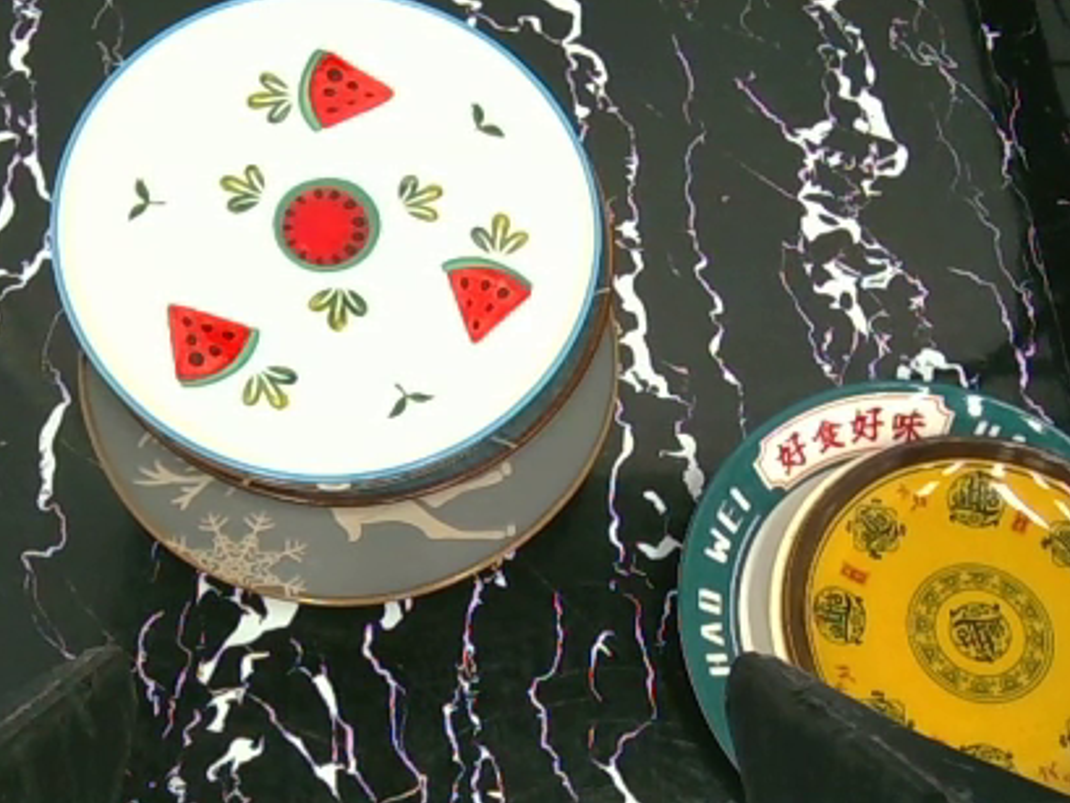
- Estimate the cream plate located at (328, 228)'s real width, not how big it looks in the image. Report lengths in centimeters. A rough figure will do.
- Something like 20 cm.
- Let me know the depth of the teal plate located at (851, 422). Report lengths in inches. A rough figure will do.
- That's 16 in.
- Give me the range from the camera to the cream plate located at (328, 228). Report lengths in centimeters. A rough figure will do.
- Close to 40 cm.
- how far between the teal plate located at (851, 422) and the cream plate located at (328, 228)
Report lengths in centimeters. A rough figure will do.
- That's roughly 22 cm.
